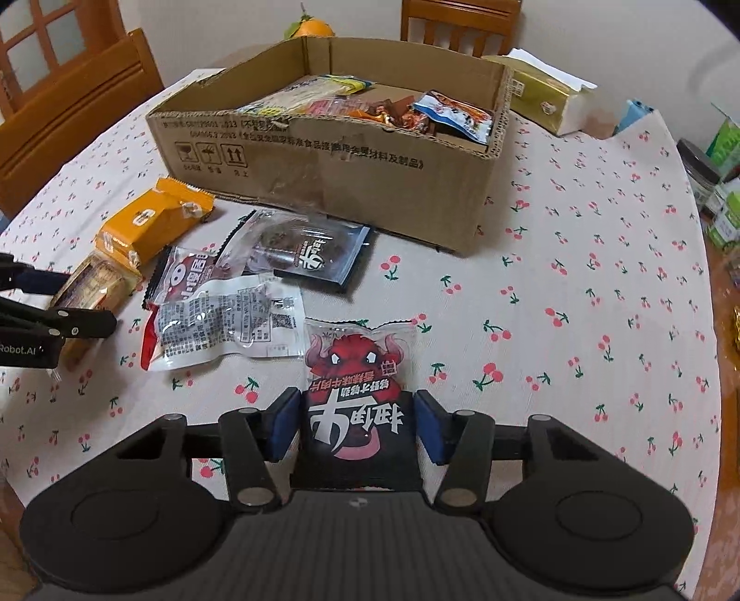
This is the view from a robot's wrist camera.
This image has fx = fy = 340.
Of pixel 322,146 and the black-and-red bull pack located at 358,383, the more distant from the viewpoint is pixel 322,146.
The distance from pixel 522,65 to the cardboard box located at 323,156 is 0.333 m.
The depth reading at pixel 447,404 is 0.164 m.
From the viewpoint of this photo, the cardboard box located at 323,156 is 0.183 m away.
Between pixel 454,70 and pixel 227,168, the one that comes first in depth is pixel 227,168.
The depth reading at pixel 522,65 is 0.303 m.
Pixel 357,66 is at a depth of 0.332 m.
